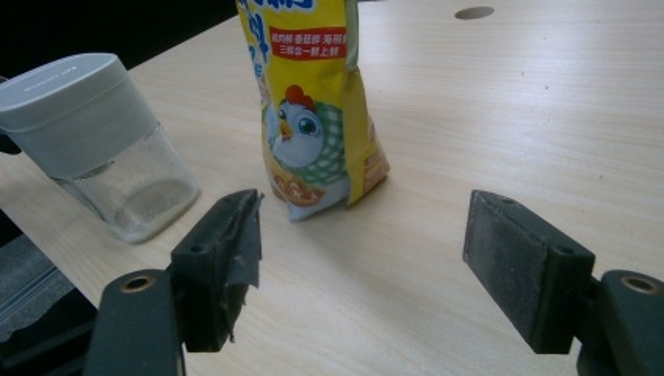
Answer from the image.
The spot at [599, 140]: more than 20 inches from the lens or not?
No.
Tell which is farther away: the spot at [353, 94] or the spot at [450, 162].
The spot at [450, 162].
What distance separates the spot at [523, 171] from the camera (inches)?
8.7 inches.
